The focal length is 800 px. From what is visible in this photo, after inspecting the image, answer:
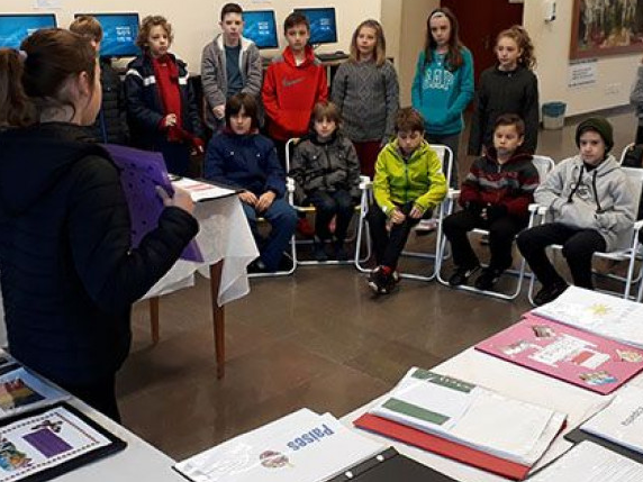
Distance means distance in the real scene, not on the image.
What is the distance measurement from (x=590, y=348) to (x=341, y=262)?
2847 millimetres

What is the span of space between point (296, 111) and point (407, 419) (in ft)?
12.7

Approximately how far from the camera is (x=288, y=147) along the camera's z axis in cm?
491

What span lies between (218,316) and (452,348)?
1.08m

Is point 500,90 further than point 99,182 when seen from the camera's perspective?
Yes

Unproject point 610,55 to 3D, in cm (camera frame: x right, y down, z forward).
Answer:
(363, -233, 1012)

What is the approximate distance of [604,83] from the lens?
33.2 feet

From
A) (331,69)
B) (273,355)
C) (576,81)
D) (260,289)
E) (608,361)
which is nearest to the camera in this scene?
(608,361)

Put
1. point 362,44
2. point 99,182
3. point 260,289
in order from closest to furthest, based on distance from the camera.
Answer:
1. point 99,182
2. point 260,289
3. point 362,44

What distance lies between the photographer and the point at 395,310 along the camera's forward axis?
4058mm

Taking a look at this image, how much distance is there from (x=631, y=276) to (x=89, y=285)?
3.05 m

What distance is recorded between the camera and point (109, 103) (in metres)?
4.78

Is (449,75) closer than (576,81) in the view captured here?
Yes

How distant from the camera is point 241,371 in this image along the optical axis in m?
3.37

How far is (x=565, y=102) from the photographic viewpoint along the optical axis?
9.43m

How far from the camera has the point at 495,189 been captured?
4307 millimetres

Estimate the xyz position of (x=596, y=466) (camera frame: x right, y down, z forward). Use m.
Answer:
(0.48, 0.39, 1.47)

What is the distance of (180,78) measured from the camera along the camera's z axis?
5.09m

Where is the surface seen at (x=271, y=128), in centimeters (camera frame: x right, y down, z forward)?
(-33, -75, 528)

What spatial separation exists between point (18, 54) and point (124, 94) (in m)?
3.38

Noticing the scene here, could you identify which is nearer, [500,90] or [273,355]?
[273,355]

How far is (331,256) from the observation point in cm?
478

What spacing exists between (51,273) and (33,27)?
343 centimetres
